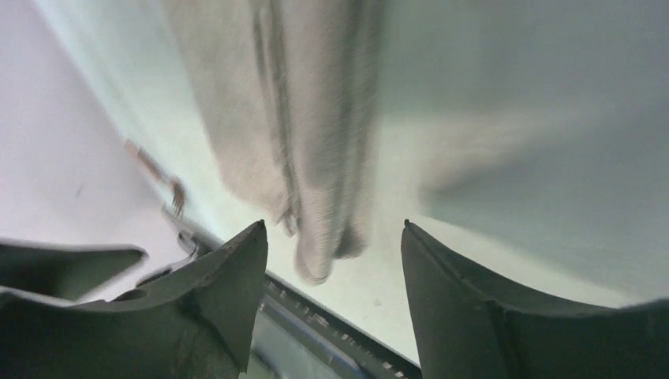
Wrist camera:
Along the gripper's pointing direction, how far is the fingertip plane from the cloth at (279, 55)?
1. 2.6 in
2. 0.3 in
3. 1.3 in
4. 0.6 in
1
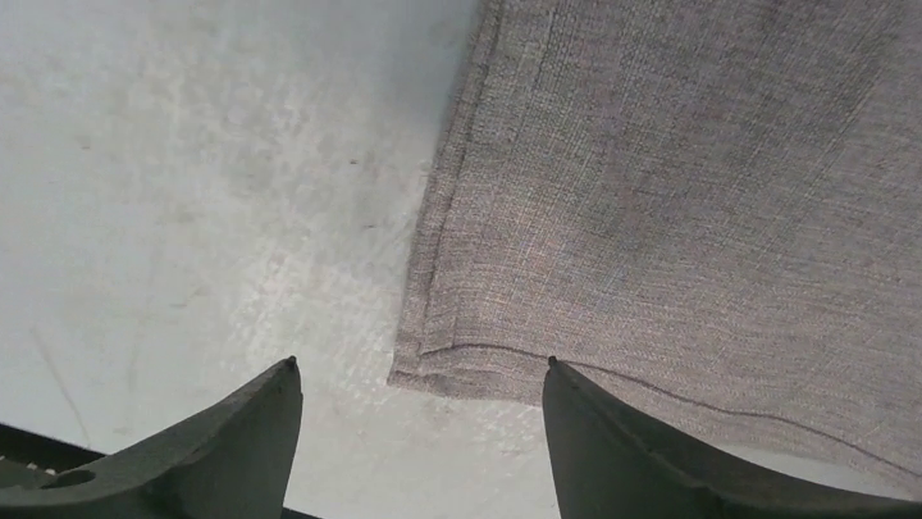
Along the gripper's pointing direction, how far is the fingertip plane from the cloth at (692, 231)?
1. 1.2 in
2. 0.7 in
1
